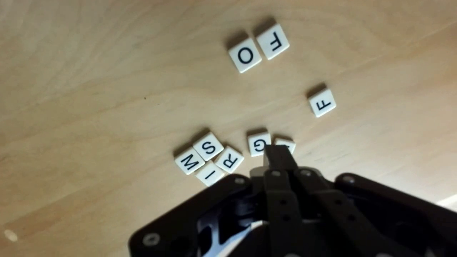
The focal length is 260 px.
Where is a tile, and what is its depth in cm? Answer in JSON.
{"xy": [243, 53], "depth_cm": 18.6}
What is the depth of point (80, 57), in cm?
17.0
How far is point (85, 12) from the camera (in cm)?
16.0
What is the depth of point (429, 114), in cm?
24.2
